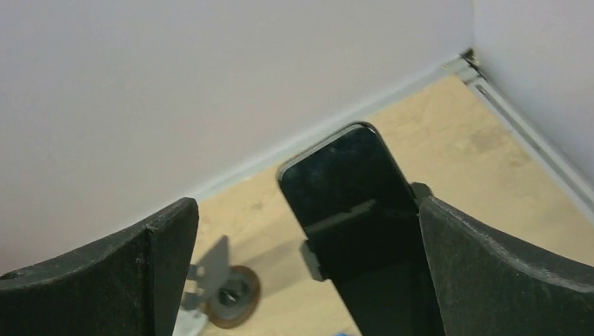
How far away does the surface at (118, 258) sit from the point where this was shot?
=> Roughly 91 millimetres
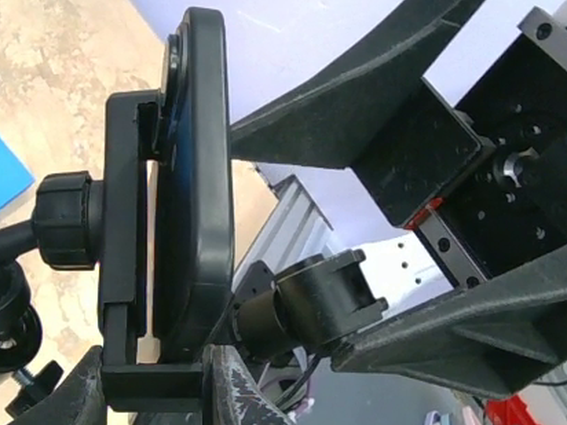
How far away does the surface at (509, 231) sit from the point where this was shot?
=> Roughly 241 millimetres
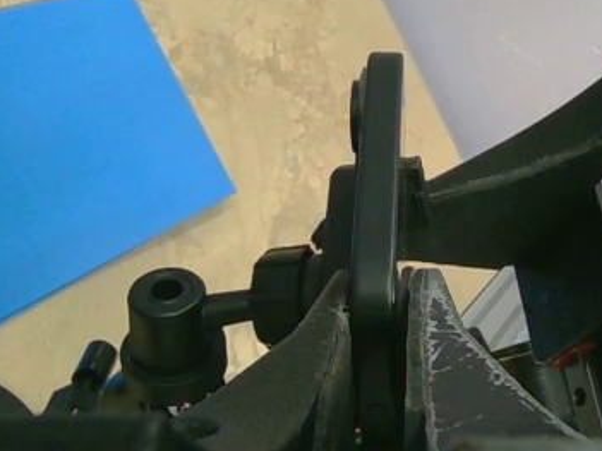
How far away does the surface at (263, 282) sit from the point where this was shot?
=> Roughly 216 millimetres
